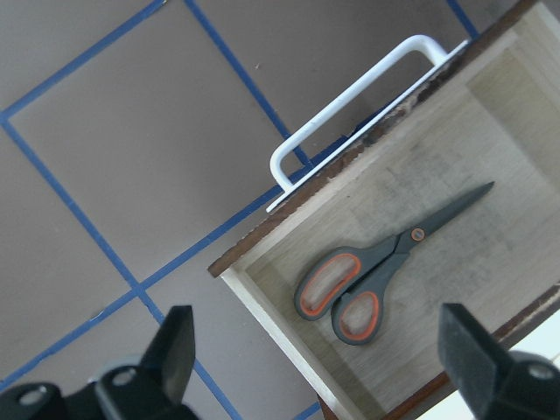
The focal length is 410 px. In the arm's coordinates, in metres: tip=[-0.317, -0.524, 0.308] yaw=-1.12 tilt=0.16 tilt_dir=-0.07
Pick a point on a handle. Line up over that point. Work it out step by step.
Handle: at (356, 314)
Spot straight below the gripper: (288, 238)
Gap right in the image ≈ 0.057 m
Gap up in the image ≈ -0.065 m
Image right, in the arm's axes = (cos(yaw), sin(yaw)) = (cos(-1.12), sin(-1.12)) = (0.436, -0.900)
Image up, in the arm's axes = (-sin(yaw), cos(yaw)) = (0.900, 0.436)
Move = gap right * image right + gap up * image up = 0.057 * (0.436, -0.900) + (-0.065) * (0.900, 0.436) = (-0.034, -0.080) m
New position = tip + move = (-0.317, -0.524) + (-0.034, -0.080) = (-0.351, -0.604) m
Distance to move = sqrt((-0.034)^2 + (-0.080)^2) = 0.087 m
Lined up before moving (within 0.02 m)? 0.087 >= 0.02, so no
